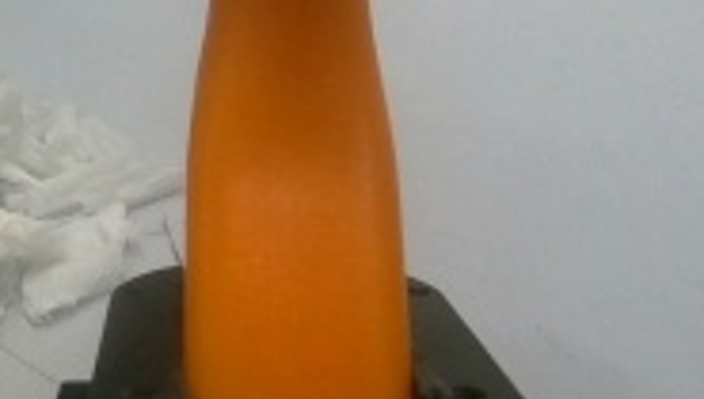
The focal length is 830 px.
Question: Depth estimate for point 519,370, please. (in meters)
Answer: 0.227 meters

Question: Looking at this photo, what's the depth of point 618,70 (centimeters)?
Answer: 33.9 centimeters

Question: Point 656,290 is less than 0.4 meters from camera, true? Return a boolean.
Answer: True

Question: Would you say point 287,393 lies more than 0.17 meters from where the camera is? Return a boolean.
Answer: False

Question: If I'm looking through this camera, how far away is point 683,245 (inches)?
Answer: 10.4 inches

